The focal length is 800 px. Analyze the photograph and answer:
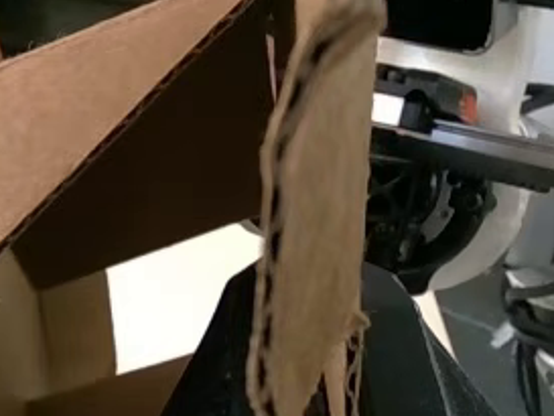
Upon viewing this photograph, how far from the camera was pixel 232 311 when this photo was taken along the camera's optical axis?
72mm

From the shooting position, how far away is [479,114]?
0.737ft

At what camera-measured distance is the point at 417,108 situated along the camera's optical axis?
8.03 inches

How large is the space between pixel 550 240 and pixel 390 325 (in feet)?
0.860

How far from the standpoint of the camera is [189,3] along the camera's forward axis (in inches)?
2.92

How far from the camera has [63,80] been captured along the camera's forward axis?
2.91 inches

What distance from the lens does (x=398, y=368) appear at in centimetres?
7.1

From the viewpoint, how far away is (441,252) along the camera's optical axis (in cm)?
22.3

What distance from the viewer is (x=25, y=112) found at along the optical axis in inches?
2.90

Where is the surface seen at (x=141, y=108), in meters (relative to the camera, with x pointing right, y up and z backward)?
(-0.012, 0.009, -0.071)

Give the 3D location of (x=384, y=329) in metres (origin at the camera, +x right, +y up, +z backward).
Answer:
(0.010, -0.011, -0.074)

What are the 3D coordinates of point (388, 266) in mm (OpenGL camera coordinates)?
(30, -16, -219)

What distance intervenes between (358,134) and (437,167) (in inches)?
5.58

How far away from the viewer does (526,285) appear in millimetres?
335
